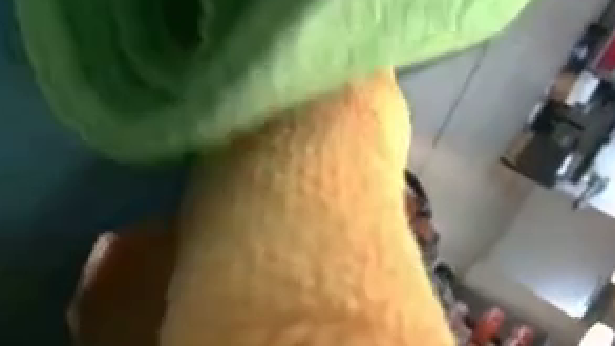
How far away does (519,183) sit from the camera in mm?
3899

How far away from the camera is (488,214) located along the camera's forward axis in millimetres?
3941

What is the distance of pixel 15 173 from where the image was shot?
0.283 ft

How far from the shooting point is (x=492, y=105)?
378.3 cm

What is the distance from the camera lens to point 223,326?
0.069 meters

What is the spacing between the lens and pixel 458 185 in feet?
12.875

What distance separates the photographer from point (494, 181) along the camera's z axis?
3.906 m

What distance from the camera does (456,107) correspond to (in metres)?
3.781
